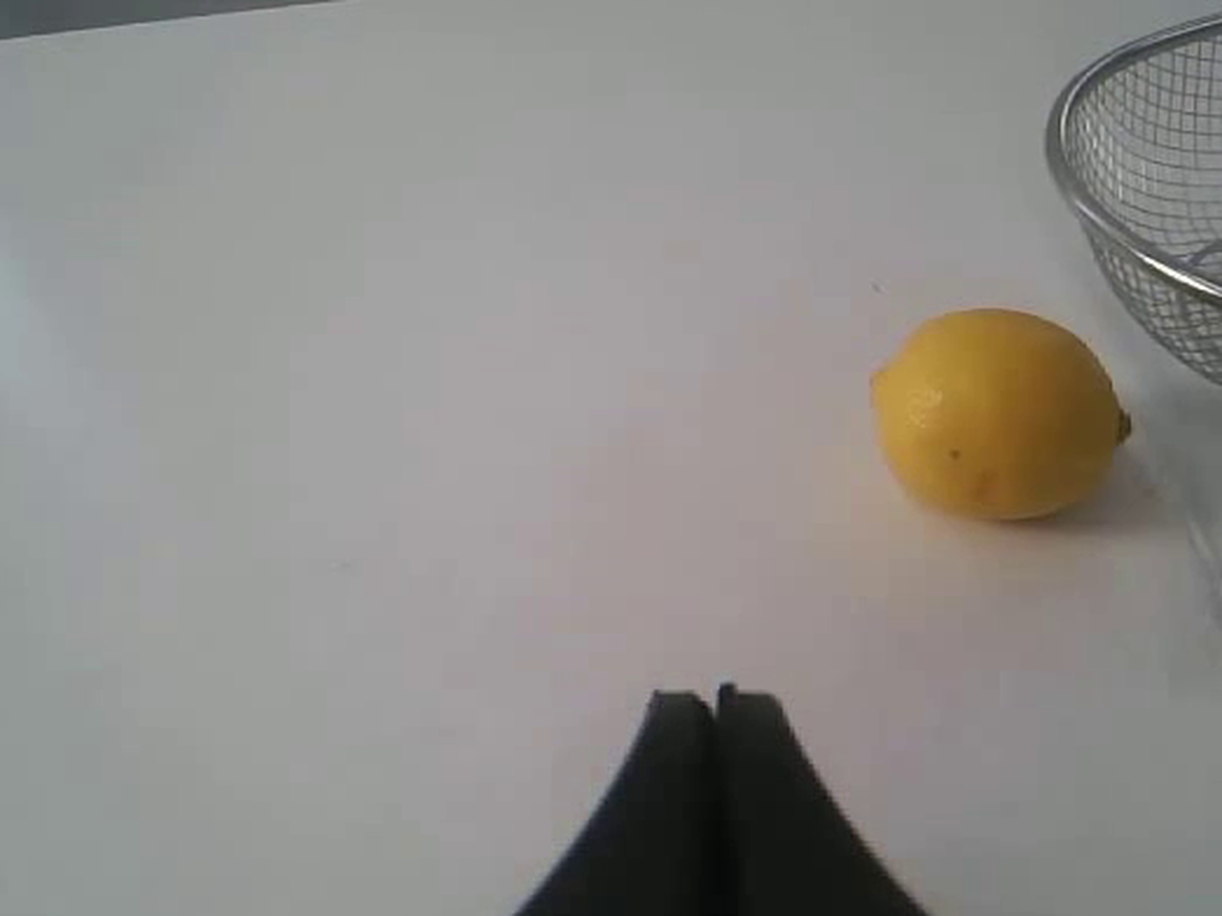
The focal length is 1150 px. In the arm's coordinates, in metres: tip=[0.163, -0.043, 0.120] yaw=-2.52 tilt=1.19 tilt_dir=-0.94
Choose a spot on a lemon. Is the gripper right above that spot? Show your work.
Lemon: pixel (996, 412)
Where the gripper would land: below the image
Error right in the image ≈ 0.069 m
Error up in the image ≈ 0.148 m
Image right, in the arm's axes = (cos(yaw), sin(yaw)) = (cos(-2.52), sin(-2.52)) = (-0.813, -0.582)
Image up, in the arm's axes = (-sin(yaw), cos(yaw)) = (0.582, -0.813)
Move = error right × image right + error up × image up = 0.069 × (-0.813, -0.582) + 0.148 × (0.582, -0.813) = (0.030, -0.160) m
New position = tip + move = (0.163, -0.043) + (0.030, -0.160) = (0.193, -0.203) m
Length of the move = √(0.030² + (-0.160)²) = 0.163 m
Lined up (within 0.02 m)? 0.163 ≥ 0.02, so no
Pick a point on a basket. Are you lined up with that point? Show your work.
Basket: pixel (1171, 297)
Where the gripper would land: below the image
Error right in the image ≈ 0.121 m
Error up in the image ≈ 0.189 m
Image right, in the arm's axes = (cos(yaw), sin(yaw)) = (cos(-2.52), sin(-2.52)) = (-0.813, -0.582)
Image up, in the arm's axes = (-sin(yaw), cos(yaw)) = (0.582, -0.813)
Move = error right × image right + error up × image up = 0.121 × (-0.813, -0.582) + 0.189 × (0.582, -0.813) = (0.012, -0.224) m
New position = tip + move = (0.163, -0.043) + (0.012, -0.224) = (0.175, -0.267) m
Length of the move = √(0.012² + (-0.224)²) = 0.224 m
Lined up (within 0.02 m)? 0.224 ≥ 0.02, so no
